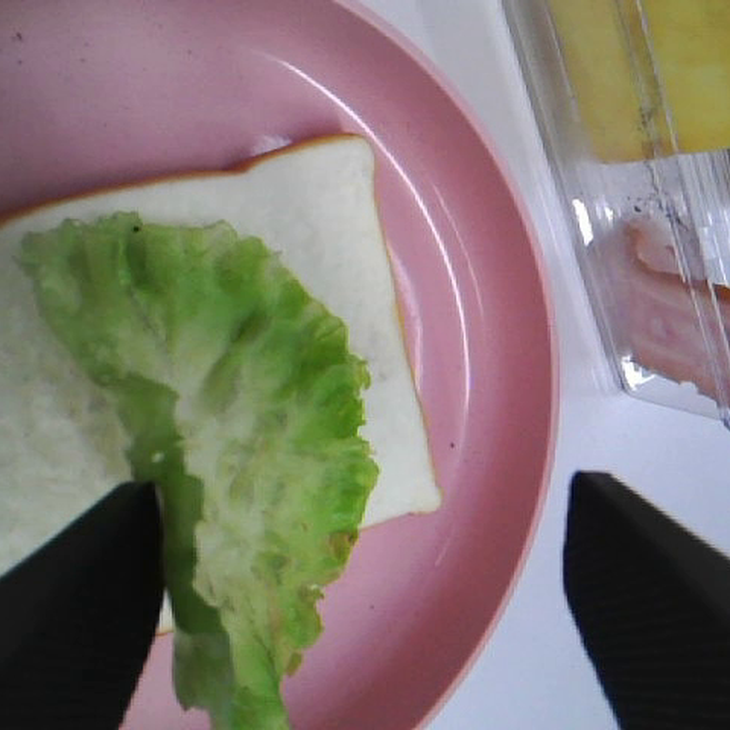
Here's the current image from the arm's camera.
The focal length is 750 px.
Operator: Toward the pink plate at pixel (15, 102), does the bread slice at pixel (2, 440) need to move up or down in the image?
Robot: Up
Operator: Quick one: left or right to back the gripper off from the bread slice at pixel (2, 440)?
Robot: Right
Operator: Relative to the gripper, is the pink plate at pixel (15, 102) positioned on the left or the right in this image?
Robot: Left
